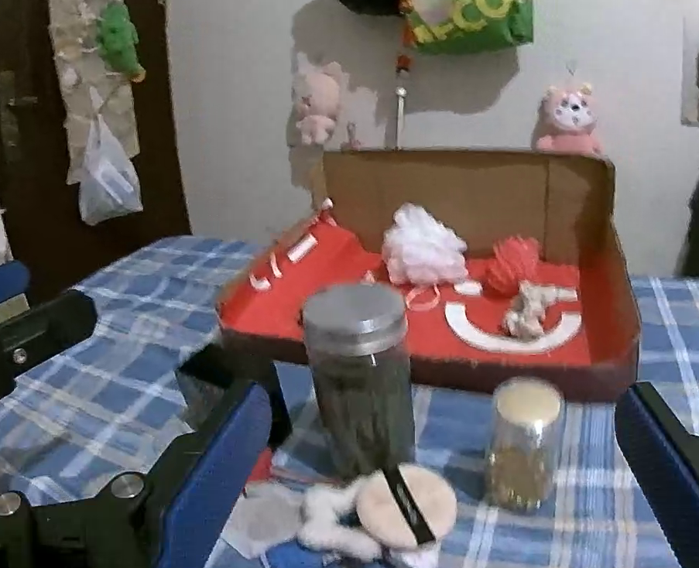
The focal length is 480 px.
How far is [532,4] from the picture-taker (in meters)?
0.985

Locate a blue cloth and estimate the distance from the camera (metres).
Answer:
(293, 564), 0.232 metres

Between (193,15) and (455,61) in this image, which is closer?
(455,61)

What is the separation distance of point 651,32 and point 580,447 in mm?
1234

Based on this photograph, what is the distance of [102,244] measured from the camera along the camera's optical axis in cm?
146.5

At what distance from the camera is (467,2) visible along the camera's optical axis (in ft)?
3.209

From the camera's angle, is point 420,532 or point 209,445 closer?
point 209,445

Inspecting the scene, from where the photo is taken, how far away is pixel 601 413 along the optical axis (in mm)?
308

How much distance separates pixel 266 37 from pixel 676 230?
1.451 meters

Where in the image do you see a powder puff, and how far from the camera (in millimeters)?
[398,506], 237 millimeters

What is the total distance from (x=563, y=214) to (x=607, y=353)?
8.39 inches

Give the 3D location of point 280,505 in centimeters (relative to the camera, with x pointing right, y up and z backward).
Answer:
(-4.8, -13.9, -27.8)

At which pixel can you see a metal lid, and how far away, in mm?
(354, 312), 250 mm

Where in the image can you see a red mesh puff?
(514, 262)

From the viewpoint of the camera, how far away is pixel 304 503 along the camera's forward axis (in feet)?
0.853

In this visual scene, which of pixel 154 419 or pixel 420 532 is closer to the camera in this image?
pixel 420 532

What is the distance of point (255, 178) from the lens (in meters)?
1.683

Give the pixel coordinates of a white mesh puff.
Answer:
(425, 243)

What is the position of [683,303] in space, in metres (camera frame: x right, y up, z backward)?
(0.357, -0.027, -0.425)

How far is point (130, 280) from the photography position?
24.95 inches

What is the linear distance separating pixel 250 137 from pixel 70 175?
0.650 metres

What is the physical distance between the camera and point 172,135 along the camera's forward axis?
1.716m

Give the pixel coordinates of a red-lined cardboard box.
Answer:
[615,297]
